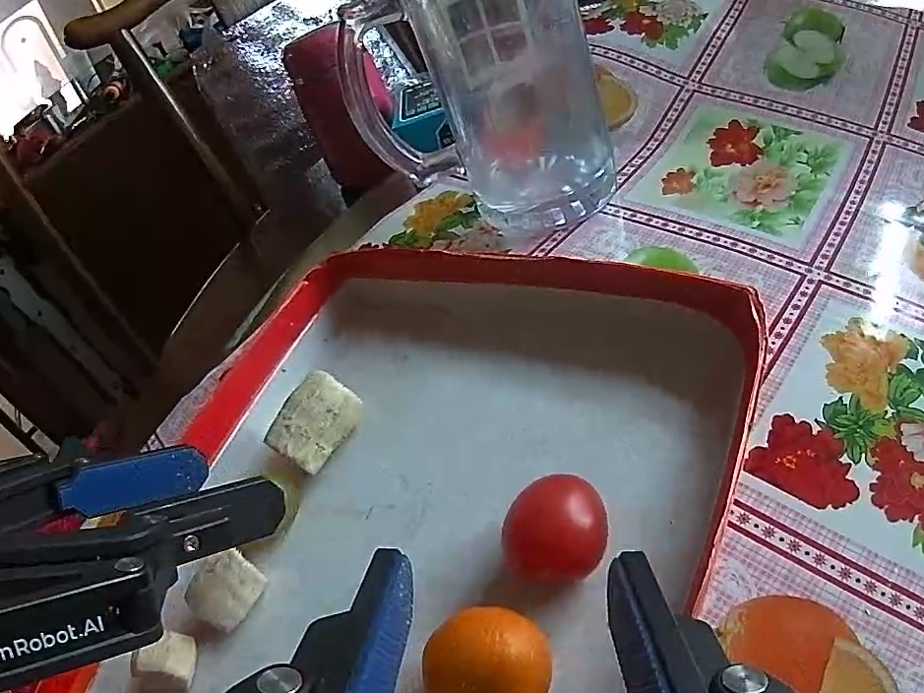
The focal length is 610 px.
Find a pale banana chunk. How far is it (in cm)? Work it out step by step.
Location: (315, 419)
Endpoints: (286, 461), (343, 384)
Span in pixels = √((343 − 286)² + (461 − 384)²) = 96 px
Physical span ≈ 3.7 cm
Distance = focal length × physical span / span in pixels = 610 × 3.7 / 96 = 23.5 cm
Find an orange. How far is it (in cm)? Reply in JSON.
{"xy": [487, 665], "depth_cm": 14.5}
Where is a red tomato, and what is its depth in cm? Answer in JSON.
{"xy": [554, 528], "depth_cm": 16.8}
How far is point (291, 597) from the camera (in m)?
0.204
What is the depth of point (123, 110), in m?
0.818
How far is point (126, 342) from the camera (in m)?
1.065
